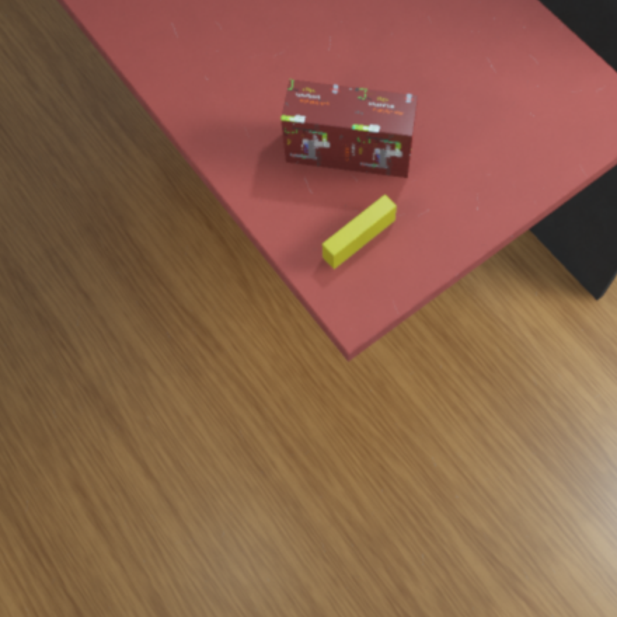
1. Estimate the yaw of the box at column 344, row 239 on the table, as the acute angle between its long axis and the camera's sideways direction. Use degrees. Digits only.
41
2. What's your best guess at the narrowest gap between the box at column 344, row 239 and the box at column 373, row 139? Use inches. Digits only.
1.9
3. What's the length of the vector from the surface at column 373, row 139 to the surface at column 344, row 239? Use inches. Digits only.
4.9
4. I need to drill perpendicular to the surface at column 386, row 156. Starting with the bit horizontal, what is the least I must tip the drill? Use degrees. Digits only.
0
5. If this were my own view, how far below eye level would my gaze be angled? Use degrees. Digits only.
68
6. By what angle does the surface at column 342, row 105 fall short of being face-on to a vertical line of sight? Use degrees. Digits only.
0
